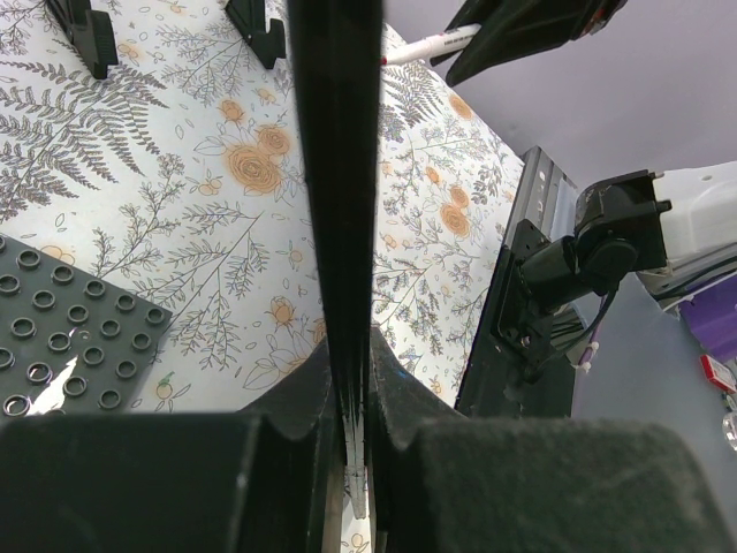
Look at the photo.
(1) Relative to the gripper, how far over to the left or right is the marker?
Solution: 2.0 inches right
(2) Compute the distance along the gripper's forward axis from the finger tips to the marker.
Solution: 6.7 inches
